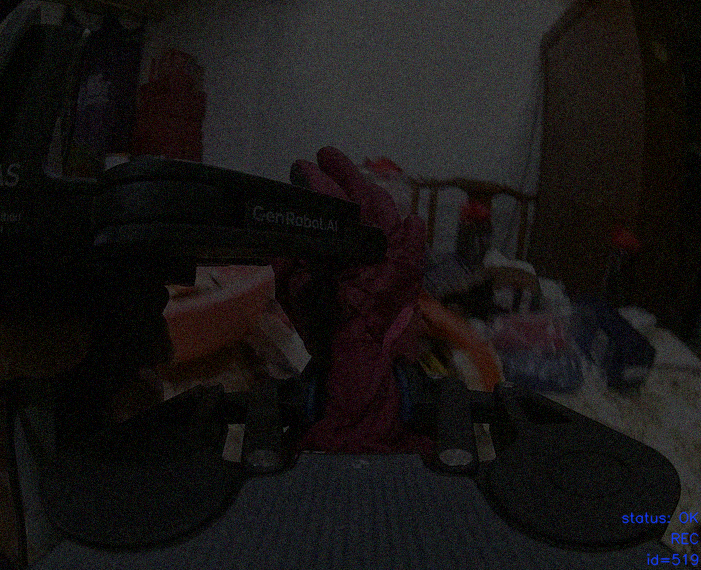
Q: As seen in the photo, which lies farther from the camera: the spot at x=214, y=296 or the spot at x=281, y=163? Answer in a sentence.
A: That's the spot at x=281, y=163.
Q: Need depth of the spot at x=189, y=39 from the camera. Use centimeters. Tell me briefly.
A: Close to 136.6cm.
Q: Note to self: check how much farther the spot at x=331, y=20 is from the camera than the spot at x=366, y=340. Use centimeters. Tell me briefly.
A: 110.8cm, approximately.
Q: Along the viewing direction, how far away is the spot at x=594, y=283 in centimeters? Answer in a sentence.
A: The depth is 83.5cm.
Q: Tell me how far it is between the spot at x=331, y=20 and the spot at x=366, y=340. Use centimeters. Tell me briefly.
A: Around 171.7cm.
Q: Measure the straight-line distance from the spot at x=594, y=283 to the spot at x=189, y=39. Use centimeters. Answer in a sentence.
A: They're about 236.3cm apart.
